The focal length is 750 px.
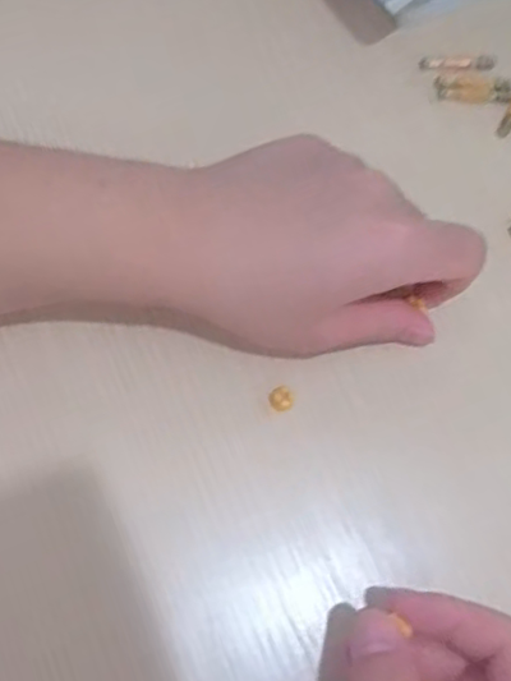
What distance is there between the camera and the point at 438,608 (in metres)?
0.279

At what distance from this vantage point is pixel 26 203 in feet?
0.951

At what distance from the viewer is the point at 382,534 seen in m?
0.349

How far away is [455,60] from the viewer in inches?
15.47

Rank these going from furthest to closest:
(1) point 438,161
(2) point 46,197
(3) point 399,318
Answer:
(1) point 438,161 > (3) point 399,318 > (2) point 46,197

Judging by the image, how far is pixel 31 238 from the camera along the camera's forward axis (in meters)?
0.299

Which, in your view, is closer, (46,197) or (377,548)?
(46,197)

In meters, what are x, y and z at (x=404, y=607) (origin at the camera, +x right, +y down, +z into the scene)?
(0.056, 0.100, 0.284)

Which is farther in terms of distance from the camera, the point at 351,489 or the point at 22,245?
the point at 351,489

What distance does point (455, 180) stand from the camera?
0.379 m

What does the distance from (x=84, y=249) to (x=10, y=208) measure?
0.032 meters

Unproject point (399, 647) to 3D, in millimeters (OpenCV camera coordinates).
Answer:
(50, 107, 264)

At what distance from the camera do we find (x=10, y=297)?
0.317 m

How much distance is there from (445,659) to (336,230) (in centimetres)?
16.7

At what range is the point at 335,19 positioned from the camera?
410mm

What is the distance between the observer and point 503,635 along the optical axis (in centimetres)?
26.6

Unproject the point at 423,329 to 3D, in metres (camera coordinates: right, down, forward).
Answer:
(0.076, -0.005, 0.339)

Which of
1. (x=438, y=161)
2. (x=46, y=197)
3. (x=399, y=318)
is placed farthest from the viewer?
(x=438, y=161)

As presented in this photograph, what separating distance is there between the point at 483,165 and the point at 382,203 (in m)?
0.114

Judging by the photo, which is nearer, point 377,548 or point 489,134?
point 377,548

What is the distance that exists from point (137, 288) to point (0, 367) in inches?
3.16

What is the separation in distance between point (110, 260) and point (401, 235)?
0.383 feet

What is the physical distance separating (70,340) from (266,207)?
0.378 feet
